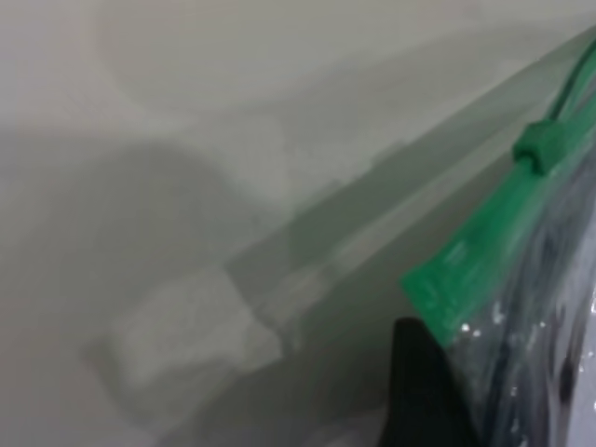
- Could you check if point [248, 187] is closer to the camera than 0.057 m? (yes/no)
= no
